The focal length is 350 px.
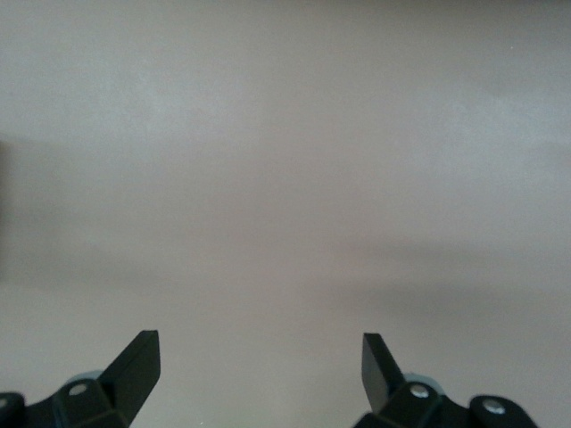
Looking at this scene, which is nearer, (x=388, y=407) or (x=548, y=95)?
(x=388, y=407)

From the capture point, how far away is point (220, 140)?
1.785 feet

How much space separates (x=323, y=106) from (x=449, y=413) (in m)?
0.488

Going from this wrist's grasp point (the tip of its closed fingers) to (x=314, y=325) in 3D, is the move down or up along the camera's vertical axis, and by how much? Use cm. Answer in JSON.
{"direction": "down", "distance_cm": 12.8}

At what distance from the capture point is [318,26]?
1.691 ft

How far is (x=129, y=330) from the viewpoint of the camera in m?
0.596

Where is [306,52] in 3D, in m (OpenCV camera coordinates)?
(0.028, -0.248, 0.521)

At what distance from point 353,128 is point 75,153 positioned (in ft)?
1.466

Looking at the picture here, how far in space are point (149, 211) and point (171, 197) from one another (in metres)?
0.045

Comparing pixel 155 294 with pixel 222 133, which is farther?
pixel 155 294

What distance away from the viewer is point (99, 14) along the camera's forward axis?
1.705 ft

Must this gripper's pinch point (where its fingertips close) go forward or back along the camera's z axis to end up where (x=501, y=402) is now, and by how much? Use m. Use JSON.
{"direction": "back", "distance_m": 0.068}

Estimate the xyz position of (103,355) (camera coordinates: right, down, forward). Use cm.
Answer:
(-32.5, 24.7, 60.4)

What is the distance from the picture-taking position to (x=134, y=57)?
0.528m

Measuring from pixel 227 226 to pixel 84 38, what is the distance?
36.4 cm

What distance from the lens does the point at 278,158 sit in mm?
546

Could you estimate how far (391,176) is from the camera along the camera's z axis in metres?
0.547

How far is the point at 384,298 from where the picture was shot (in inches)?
22.70

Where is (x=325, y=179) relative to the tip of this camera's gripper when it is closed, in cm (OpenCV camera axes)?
(7.0, -11.7, 38.6)

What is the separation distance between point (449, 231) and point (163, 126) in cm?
48.7

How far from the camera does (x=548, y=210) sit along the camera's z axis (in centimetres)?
54.9

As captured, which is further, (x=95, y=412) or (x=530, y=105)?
(x=530, y=105)

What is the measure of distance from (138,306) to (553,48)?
772 millimetres

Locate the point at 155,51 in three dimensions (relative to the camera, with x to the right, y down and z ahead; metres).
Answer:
(-0.203, -0.252, 0.526)

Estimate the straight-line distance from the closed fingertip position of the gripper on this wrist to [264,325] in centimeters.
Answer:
44.4
